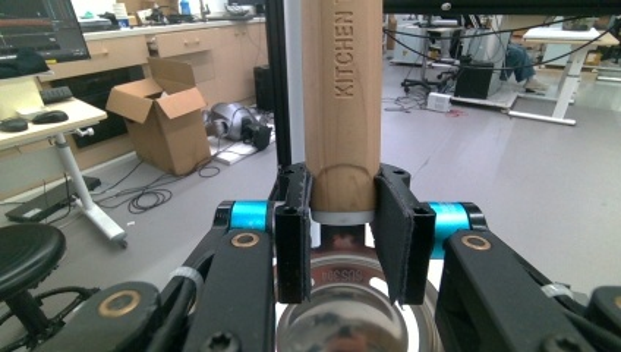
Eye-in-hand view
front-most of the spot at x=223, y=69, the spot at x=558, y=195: The spot at x=558, y=195
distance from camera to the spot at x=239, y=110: 7.8 feet
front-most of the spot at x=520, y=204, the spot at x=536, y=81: The spot at x=520, y=204
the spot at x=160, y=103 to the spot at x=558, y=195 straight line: 7.4 feet
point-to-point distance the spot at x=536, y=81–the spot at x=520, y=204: 8.9 feet
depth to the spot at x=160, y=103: 5.7 feet
